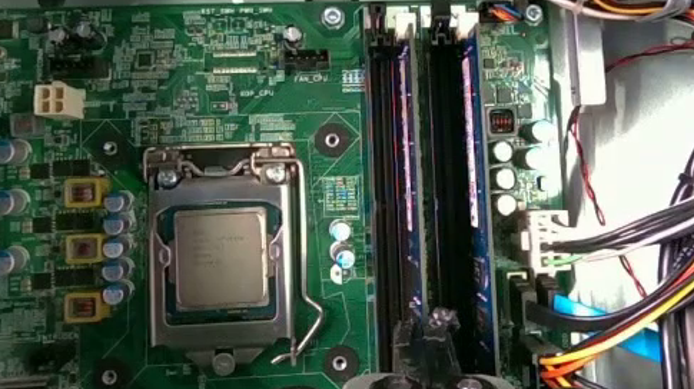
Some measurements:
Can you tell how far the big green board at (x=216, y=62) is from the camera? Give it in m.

0.20 m.

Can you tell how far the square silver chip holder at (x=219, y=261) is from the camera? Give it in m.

0.18 m.

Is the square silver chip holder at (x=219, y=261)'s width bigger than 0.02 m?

Yes.

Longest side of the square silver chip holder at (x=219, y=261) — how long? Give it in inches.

3 in.

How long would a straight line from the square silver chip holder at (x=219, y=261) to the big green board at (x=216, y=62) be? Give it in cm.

7 cm.

